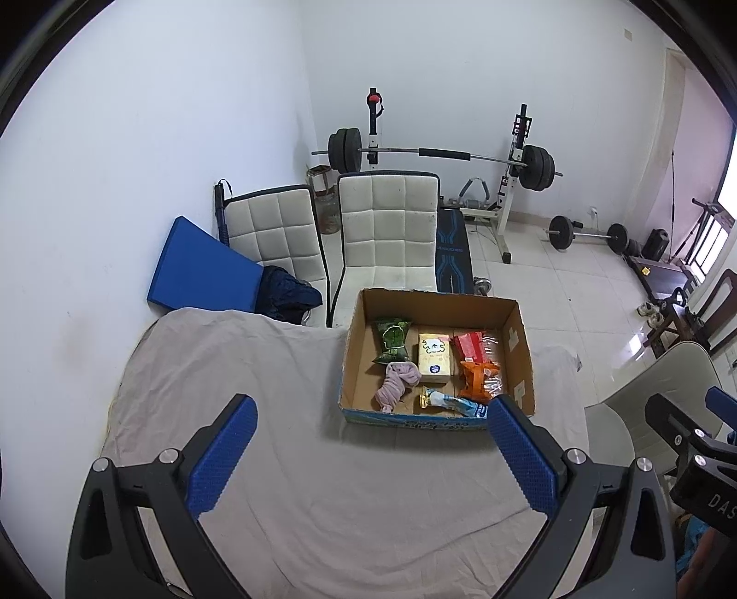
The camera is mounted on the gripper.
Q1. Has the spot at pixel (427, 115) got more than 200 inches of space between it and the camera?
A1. No.

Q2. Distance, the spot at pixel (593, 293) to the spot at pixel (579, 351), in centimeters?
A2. 61.2 centimeters.

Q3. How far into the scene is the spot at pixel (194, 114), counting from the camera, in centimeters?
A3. 65.3 centimeters.

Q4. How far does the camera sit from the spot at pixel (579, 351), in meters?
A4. 1.301 meters.

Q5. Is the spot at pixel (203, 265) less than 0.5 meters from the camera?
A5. No.

